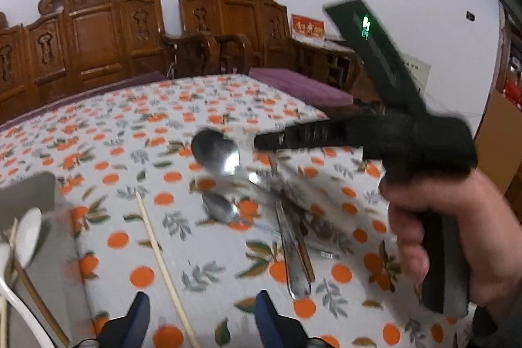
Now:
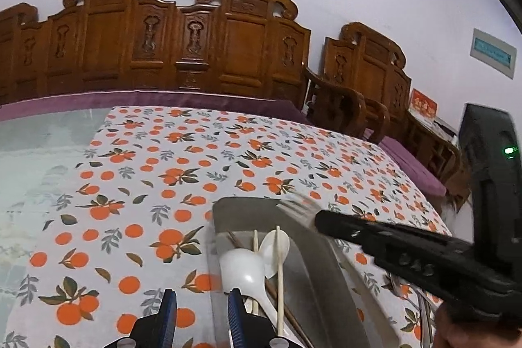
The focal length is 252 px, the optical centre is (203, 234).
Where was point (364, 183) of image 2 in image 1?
[202, 113]
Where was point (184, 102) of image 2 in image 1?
hidden
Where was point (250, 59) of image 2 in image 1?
[105, 48]
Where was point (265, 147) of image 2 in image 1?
[80, 127]
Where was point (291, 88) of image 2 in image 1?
[154, 58]
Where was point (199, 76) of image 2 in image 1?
[61, 83]
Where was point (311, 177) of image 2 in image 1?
[121, 134]
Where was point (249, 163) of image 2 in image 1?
[54, 151]
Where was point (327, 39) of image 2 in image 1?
out of view
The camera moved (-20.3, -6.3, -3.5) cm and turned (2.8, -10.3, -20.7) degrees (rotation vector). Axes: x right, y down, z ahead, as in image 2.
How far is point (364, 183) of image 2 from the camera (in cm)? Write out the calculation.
Match in image 1: (202, 113)
Lens distortion: too large to triangulate
Depth ≈ 45.5 cm
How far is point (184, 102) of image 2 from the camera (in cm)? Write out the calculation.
Match in image 1: hidden, so can't triangulate
Depth ≈ 94.5 cm
